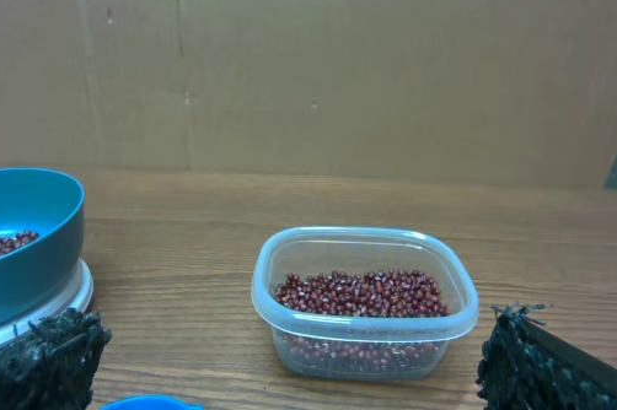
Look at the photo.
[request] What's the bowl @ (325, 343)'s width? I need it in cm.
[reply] 15.0 centimetres.
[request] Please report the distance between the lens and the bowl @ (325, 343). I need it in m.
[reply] 0.261 metres.
